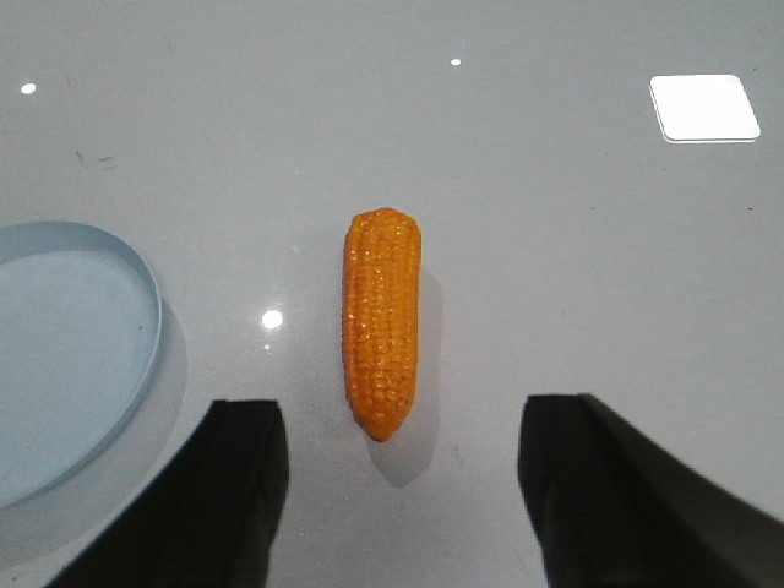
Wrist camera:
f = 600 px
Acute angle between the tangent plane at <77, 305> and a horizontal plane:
1 deg
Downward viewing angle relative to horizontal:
58 deg
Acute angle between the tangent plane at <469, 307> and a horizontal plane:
0 deg
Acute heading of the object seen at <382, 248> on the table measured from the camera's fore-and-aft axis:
5 deg
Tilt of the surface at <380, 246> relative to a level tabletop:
2 deg
